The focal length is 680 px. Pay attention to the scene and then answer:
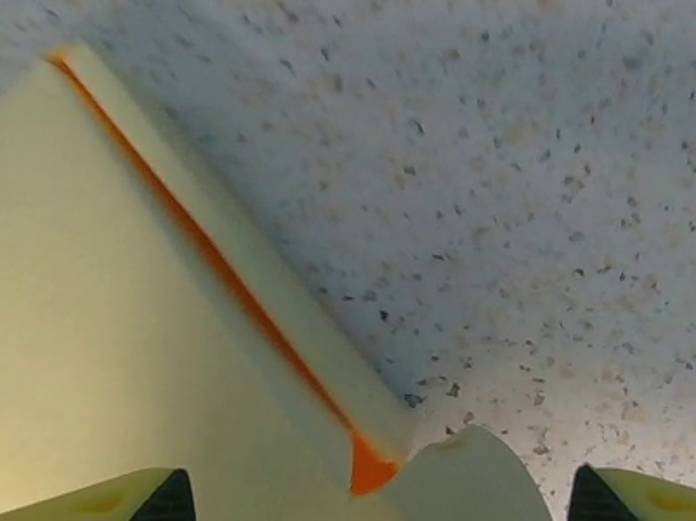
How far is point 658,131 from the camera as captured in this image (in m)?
0.156

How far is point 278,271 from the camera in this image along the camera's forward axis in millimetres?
160

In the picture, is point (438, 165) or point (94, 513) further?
point (438, 165)

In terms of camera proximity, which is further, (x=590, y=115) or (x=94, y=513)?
(x=590, y=115)

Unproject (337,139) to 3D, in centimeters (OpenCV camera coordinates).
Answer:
(-0.2, -2.9, 16.6)

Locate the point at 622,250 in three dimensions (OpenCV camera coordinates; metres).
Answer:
(0.064, -0.002, 0.156)

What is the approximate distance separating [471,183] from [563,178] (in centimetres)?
2.2

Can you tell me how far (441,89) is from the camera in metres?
0.163

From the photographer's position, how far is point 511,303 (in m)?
0.159

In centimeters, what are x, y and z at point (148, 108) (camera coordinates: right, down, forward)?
(-5.0, -3.8, 17.1)

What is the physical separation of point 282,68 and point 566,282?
0.086 metres

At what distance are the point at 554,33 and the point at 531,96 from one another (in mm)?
16

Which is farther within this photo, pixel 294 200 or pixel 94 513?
pixel 294 200

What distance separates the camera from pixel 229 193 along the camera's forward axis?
0.168 metres

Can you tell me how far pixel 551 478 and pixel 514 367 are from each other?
2.7cm

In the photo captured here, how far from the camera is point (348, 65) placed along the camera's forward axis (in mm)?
166

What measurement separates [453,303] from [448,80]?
0.054 metres

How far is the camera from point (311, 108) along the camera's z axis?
0.167 meters

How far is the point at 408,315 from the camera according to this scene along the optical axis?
162mm

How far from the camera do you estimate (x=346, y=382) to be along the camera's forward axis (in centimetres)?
14.9

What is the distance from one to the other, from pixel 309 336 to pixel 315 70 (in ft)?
0.215
